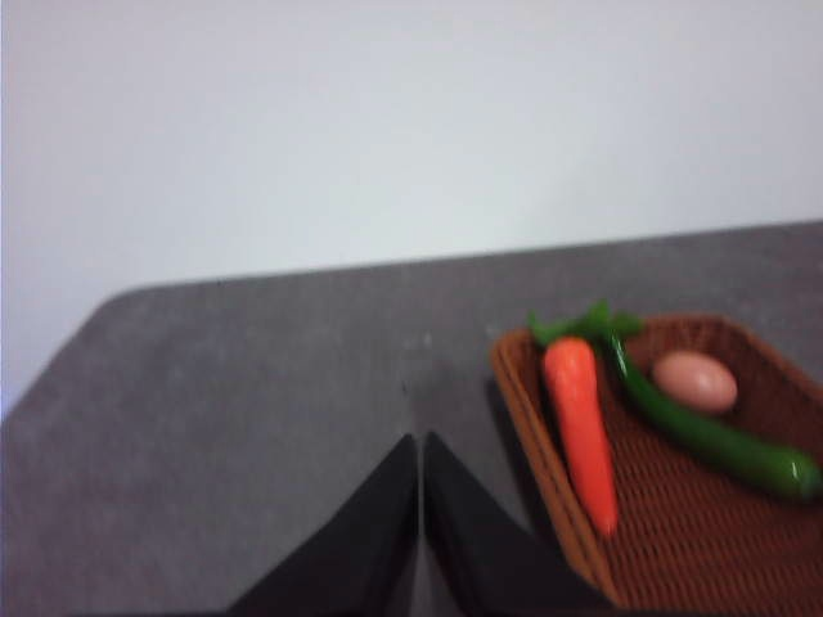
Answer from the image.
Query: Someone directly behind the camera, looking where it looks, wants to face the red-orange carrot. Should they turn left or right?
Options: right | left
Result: right
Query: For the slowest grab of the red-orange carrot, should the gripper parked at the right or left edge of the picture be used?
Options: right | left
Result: left
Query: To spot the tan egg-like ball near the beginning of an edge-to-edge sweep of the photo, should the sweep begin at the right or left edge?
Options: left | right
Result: right
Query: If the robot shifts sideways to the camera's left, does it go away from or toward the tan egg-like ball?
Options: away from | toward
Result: away from
